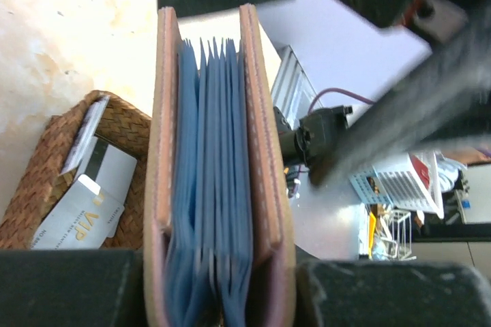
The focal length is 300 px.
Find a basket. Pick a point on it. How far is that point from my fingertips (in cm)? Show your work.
Where the fingertips would meet: at (223, 201), depth ≈ 14.9 cm
Basket: at (402, 191), depth ≈ 77.5 cm
Forward = object depth - fingertip depth = 77.5 - 14.9 = 62.6 cm
Right of the fingertips ≈ 47.4 cm
Down from the fingertips ≈ 5.4 cm
Straight-line distance = sqrt(forward^2 + right^2 + down^2) = sqrt(62.6^2 + 47.4^2 + 5.4^2) = 78.7 cm
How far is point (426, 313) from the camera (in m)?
0.03
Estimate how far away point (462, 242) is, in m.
3.48
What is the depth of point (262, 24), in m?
0.68
